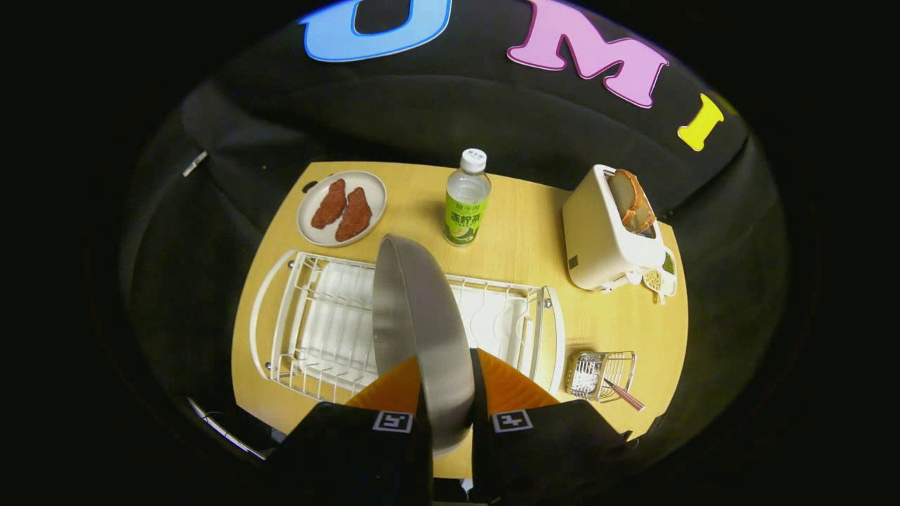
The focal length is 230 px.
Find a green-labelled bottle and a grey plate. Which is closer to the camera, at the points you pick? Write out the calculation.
Green-labelled bottle: at (467, 200), depth ≈ 29.0 cm
Grey plate: at (421, 337), depth ≈ 9.2 cm
Compare the depths: 9.2 < 29.0
Closer to the camera: grey plate
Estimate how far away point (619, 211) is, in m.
0.294
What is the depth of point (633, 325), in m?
0.372
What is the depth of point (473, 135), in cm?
44.4
